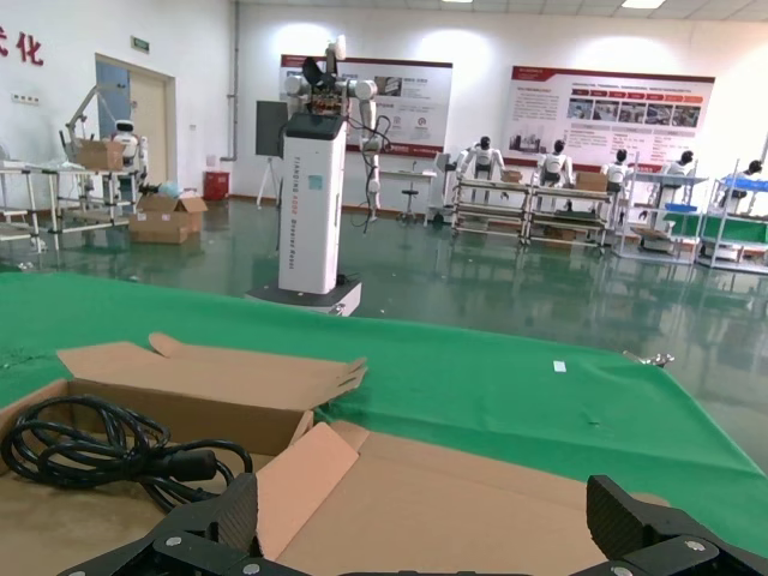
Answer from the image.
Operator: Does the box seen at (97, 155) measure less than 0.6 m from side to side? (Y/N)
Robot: Y
